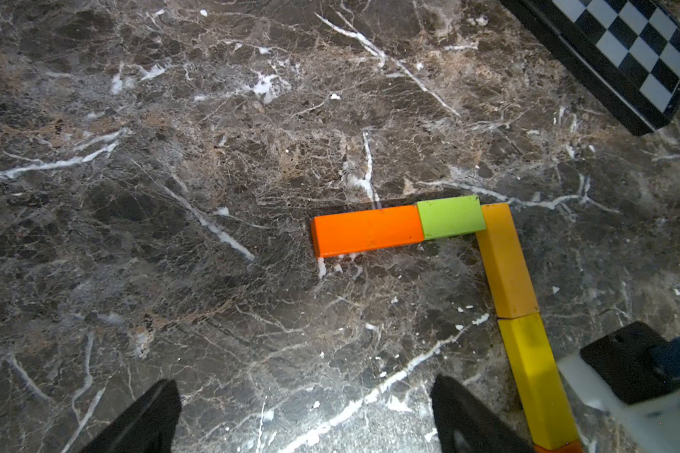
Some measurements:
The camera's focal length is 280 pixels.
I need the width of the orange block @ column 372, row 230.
2.9 cm
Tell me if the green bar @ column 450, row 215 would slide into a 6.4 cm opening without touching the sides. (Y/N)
Y
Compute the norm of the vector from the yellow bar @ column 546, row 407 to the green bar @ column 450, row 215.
15.4 cm
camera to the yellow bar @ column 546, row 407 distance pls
21.4 cm
